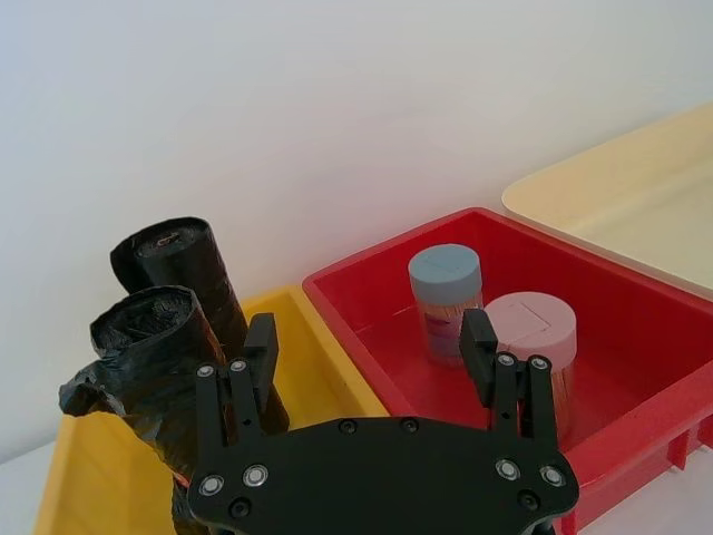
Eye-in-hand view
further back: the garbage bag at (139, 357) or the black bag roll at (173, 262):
The black bag roll.
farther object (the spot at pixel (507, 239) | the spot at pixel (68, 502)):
The spot at pixel (507, 239).
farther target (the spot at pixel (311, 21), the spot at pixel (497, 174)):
The spot at pixel (497, 174).
